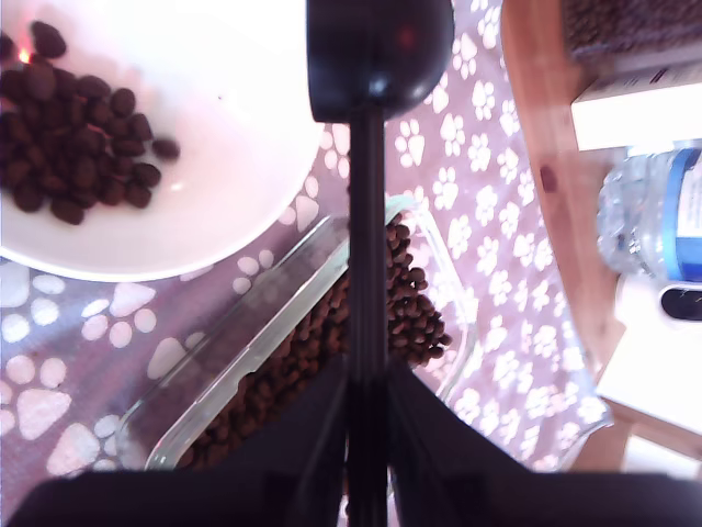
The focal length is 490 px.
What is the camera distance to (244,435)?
0.729 ft

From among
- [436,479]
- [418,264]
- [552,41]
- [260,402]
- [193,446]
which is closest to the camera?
[436,479]

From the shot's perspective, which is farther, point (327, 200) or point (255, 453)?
point (327, 200)

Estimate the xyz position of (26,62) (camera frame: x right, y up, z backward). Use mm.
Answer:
(-104, 64, -156)

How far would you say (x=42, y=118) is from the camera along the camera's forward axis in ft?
0.516

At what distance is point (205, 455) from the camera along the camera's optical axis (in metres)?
0.207

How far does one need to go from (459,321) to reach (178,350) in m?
0.161

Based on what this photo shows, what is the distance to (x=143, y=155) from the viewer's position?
18.0 cm

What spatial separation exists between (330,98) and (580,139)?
1.616 feet

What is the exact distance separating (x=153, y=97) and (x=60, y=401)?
12.5 centimetres

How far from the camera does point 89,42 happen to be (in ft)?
0.539

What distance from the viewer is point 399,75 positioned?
0.401ft

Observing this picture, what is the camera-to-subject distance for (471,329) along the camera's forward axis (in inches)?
11.89

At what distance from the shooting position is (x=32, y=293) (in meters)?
0.188

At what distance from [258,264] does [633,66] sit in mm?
470

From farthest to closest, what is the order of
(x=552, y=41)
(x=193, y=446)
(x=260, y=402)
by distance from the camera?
(x=552, y=41)
(x=260, y=402)
(x=193, y=446)

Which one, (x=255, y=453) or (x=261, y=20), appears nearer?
(x=255, y=453)

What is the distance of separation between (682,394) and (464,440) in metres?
0.740

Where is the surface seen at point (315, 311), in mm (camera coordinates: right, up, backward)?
(-21, -22, -240)

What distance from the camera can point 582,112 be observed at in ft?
1.713

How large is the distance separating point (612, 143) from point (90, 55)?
50.6cm

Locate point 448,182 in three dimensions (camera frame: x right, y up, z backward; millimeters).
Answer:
(68, 64, -378)

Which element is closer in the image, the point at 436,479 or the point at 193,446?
the point at 436,479
